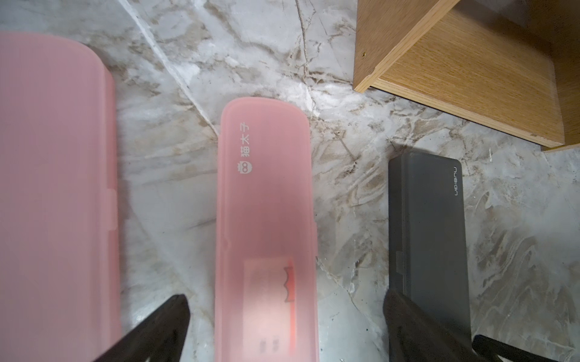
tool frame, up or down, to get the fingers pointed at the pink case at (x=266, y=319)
down
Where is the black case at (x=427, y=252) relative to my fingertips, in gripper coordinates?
right: 5.0 inches, down: 1.6 inches, forward: 3.0 inches
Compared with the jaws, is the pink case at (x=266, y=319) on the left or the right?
left
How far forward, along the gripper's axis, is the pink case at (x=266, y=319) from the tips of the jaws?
approx. 1.1 inches
